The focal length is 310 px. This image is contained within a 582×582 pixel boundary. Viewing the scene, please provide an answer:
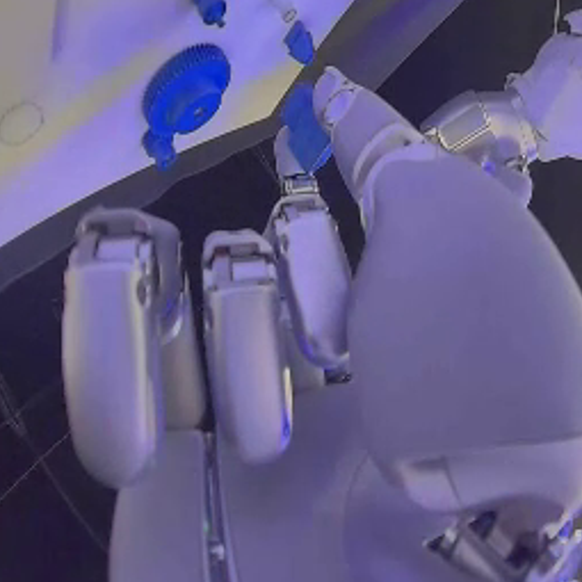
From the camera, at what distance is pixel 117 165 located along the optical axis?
0.203 metres

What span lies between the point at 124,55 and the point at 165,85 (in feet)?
0.104

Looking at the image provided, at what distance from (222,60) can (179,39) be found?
34mm

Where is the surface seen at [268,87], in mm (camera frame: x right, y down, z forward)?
(-28, -153, 271)

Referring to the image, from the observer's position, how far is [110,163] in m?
0.194

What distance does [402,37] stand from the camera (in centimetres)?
40.3

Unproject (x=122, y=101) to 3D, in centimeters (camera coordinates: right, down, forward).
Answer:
(-10.1, -7.8, 15.2)

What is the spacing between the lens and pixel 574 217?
721mm

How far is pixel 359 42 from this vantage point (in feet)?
1.034

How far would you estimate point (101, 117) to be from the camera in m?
0.150

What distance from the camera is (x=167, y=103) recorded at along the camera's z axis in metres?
0.164

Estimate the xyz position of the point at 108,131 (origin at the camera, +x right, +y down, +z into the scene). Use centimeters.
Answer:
(-11.5, -6.9, 16.5)

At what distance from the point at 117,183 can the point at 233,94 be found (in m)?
0.112

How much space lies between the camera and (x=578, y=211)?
706 mm

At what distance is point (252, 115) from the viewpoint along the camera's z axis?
30.5cm
